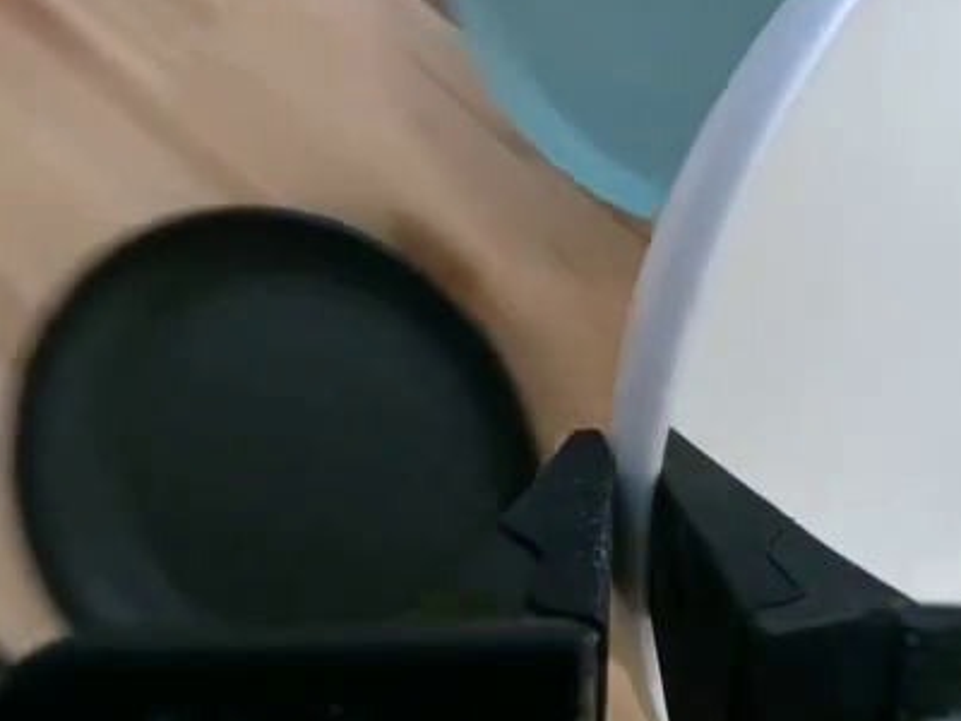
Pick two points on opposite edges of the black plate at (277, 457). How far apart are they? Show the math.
True span ≈ 18.2 cm
Edges: (20, 418), (522, 418)
Apparent span = 522 - 20 = 502 px
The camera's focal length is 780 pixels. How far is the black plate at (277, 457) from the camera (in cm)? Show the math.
Depth = focal length * true span / apparent span = 780 * 18.2 / 502 = 28.3 cm
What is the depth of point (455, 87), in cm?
26.4
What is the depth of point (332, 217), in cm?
27.6
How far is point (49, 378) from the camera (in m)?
0.276
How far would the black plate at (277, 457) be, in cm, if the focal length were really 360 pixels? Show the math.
Depth = focal length * true span / apparent span = 360 * 18.2 / 502 = 13.1 cm
